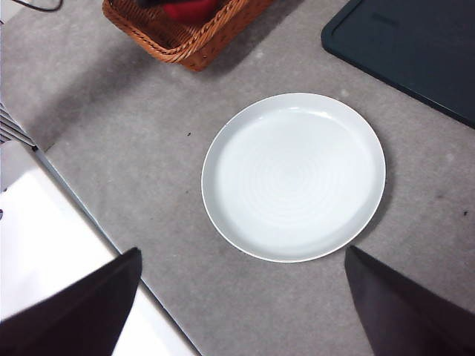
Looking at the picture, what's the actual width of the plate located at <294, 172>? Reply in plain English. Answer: The true width of the plate located at <294, 172> is 18.4 cm.
